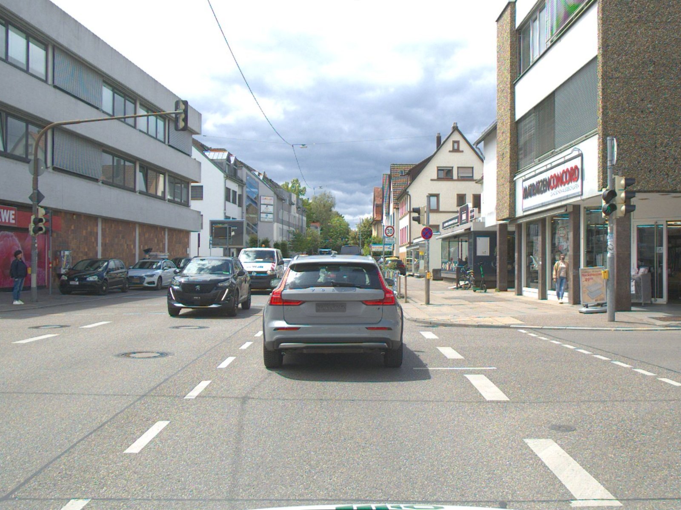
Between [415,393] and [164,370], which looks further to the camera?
[164,370]

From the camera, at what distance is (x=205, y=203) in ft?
261

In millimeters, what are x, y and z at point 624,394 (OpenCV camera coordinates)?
(2999, 1406, 7219)

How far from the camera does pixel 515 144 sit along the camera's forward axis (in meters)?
26.1

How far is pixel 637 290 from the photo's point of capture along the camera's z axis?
18.6 metres

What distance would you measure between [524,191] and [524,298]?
370 centimetres

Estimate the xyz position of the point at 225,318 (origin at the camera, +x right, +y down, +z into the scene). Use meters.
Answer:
(-2.89, 1.52, 17.31)

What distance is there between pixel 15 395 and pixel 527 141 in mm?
20895

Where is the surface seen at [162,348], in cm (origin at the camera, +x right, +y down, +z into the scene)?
(-288, 144, 1119)

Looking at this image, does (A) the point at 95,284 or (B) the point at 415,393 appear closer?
(B) the point at 415,393

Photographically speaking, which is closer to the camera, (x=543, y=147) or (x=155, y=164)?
(x=543, y=147)

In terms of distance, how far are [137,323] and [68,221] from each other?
64.1 ft

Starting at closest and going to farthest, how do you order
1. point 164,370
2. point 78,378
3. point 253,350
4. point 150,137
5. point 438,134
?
point 78,378 → point 164,370 → point 253,350 → point 150,137 → point 438,134

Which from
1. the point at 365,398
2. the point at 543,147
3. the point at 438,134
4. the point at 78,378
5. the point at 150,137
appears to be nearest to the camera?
the point at 365,398

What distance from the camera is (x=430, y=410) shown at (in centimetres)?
669

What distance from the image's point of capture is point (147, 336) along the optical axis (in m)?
12.9

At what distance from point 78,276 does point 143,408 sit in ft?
74.9

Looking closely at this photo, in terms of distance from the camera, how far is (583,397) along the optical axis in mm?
7151

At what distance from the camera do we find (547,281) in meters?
23.7

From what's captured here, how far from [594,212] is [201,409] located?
1815cm

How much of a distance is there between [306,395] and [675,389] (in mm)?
4016

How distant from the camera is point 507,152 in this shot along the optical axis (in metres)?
26.7

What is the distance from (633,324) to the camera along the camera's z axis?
14.4m
